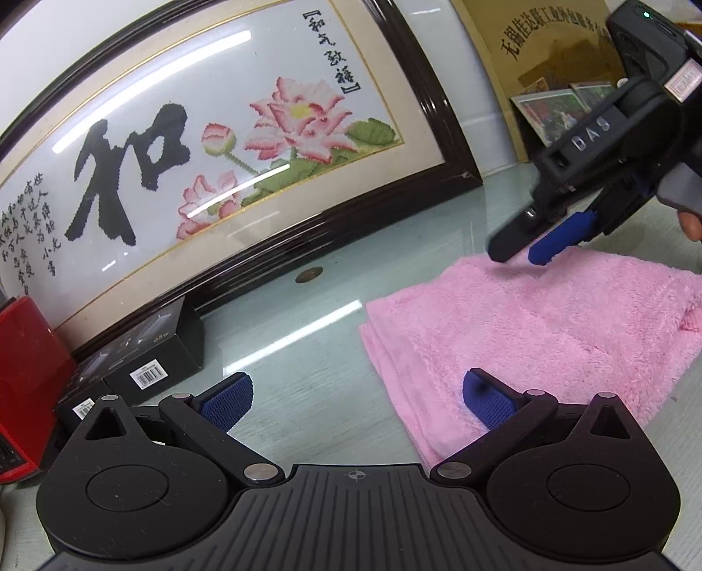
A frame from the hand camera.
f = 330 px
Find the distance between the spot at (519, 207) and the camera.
Somewhere near 334 millimeters.
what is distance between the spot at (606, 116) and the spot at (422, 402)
Roughly 175 millimeters.
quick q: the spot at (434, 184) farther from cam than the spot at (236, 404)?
yes
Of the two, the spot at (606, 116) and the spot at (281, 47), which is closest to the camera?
The spot at (606, 116) is closer to the camera.
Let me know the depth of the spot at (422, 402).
That's 163 millimeters.
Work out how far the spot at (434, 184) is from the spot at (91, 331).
approx 525 millimeters
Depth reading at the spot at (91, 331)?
Roughly 353 millimeters from the viewpoint.
